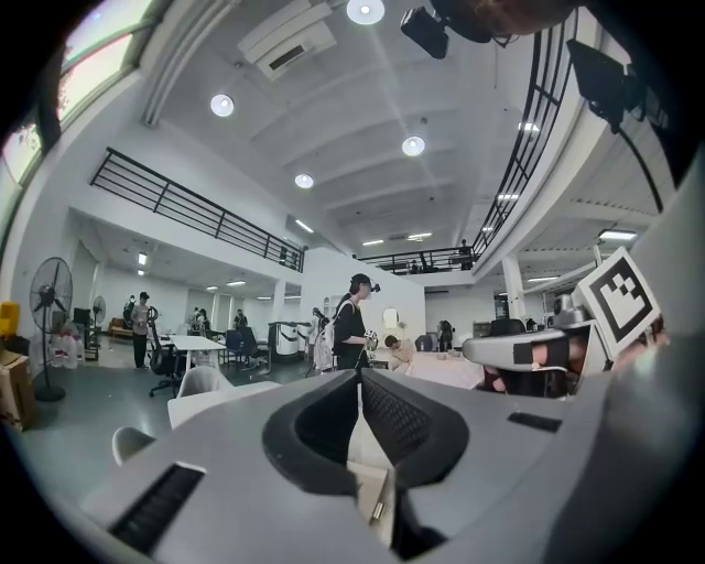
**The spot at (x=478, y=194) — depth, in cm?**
466.3 cm

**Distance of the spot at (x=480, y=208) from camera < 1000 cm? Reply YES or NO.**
YES

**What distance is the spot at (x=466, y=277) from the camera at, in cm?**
439.7 cm

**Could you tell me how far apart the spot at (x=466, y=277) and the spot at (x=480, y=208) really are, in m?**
3.328 m

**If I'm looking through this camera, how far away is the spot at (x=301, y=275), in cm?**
506.0 cm

